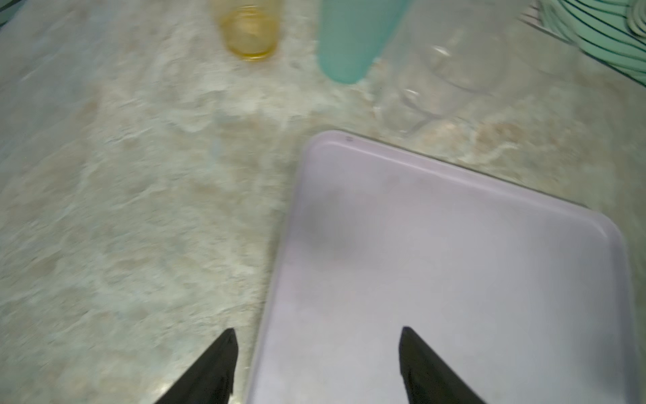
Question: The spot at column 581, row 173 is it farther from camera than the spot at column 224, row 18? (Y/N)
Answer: Y

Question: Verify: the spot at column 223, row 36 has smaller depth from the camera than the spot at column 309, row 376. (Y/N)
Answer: N

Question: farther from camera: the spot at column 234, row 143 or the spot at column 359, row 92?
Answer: spot at column 359, row 92

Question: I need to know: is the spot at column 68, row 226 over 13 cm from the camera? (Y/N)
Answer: Y

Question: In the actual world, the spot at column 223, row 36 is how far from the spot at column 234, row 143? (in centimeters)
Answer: 11.1

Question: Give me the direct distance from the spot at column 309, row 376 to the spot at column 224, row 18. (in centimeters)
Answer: 34.1

